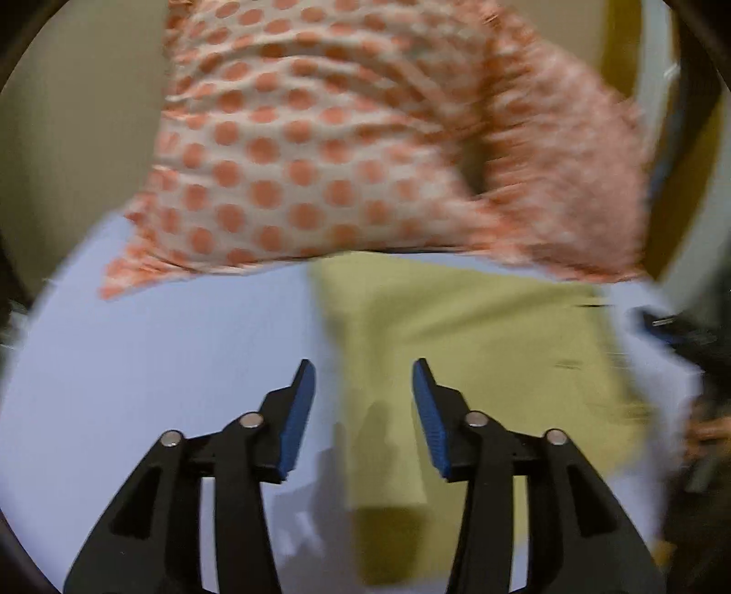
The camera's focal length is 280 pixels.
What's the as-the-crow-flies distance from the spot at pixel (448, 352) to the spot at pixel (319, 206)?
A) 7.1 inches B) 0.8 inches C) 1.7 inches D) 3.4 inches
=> A
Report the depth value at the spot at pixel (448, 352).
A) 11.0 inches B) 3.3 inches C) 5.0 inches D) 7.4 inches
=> D
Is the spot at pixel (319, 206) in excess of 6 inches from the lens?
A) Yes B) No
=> A
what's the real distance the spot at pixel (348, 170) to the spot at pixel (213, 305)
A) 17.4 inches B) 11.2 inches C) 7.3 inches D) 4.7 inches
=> C
